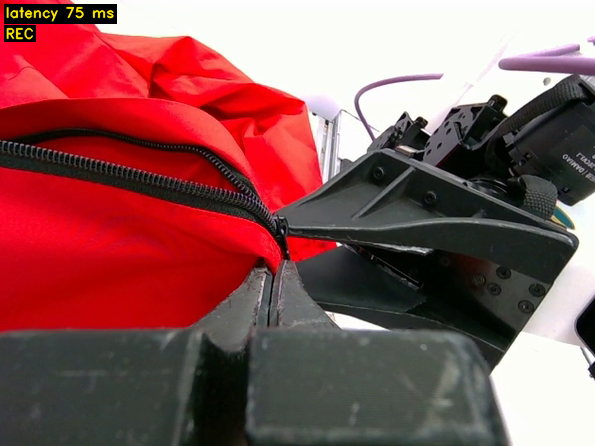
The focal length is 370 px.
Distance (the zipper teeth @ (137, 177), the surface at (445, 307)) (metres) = 0.153
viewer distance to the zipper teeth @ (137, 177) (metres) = 0.124
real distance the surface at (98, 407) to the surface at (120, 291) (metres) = 0.126
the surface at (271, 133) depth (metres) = 0.427
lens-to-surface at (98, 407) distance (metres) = 0.030
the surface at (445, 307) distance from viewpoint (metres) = 0.186
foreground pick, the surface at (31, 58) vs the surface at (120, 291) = surface at (120, 291)
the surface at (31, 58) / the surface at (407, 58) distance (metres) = 0.589
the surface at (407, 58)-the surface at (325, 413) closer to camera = surface at (325, 413)
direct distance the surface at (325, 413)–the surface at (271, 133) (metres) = 0.416
